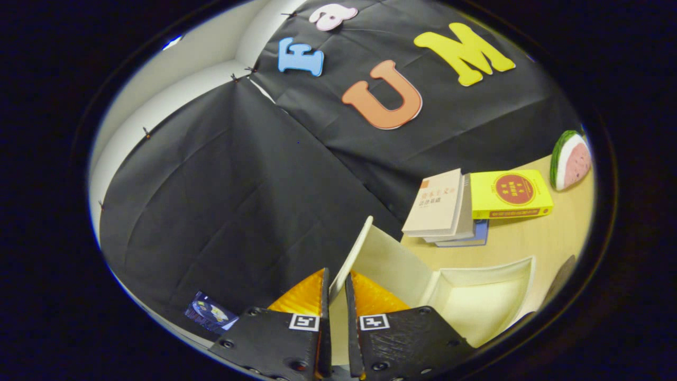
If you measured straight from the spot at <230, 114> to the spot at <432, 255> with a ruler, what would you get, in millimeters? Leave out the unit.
1377

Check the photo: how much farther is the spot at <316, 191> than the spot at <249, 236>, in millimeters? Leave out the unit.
178

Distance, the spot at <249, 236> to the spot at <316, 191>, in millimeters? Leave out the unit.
457

